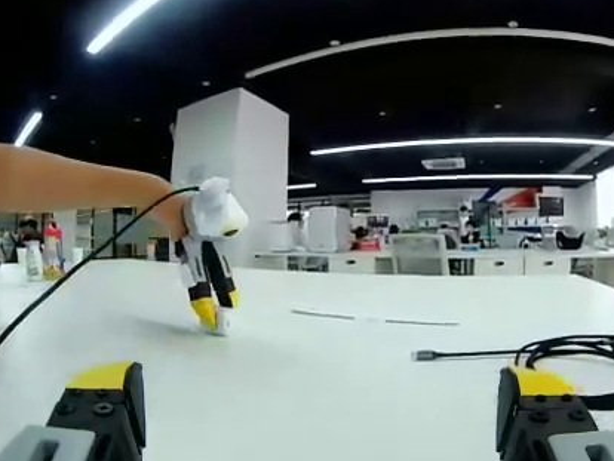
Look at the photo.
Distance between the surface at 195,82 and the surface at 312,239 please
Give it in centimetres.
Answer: 231 centimetres
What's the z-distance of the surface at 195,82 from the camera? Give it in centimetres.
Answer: 321 centimetres
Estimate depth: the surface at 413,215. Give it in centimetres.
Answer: 558 centimetres
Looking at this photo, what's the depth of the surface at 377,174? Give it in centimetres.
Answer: 554 centimetres
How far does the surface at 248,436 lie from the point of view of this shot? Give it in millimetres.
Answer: 182 millimetres
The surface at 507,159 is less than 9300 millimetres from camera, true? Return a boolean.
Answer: true
